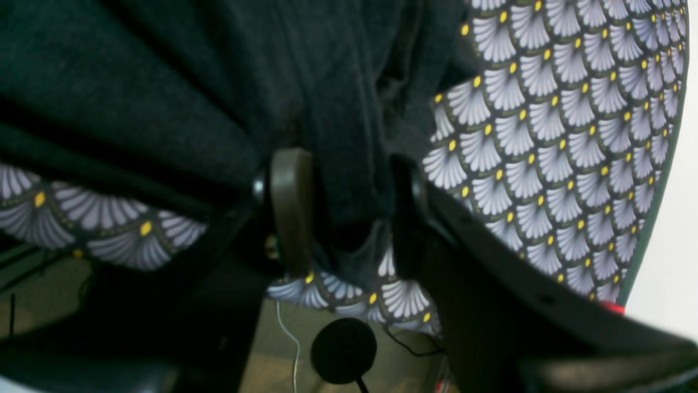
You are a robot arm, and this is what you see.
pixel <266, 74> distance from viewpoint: 4.2 inches
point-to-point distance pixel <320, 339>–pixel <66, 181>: 38.1 inches
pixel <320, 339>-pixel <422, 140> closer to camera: Pixel <422, 140>
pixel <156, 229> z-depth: 5.3 inches
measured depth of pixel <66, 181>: 4.8 inches
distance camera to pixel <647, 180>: 8.8 inches
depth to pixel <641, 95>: 8.3 inches
